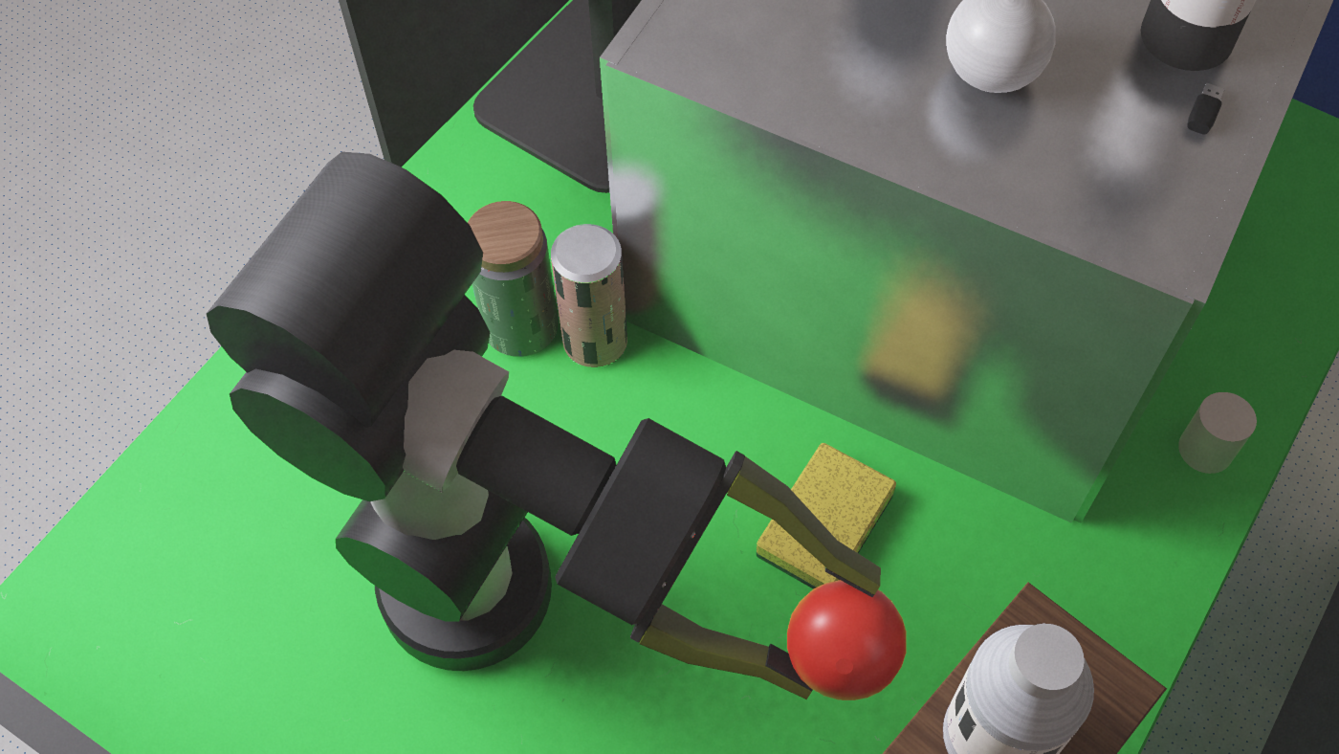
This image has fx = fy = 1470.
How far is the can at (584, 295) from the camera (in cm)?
111.9
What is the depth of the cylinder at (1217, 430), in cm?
114.1
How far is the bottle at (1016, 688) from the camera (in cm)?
65.3
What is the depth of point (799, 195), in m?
0.962
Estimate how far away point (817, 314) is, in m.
1.068
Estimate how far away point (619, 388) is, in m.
1.191
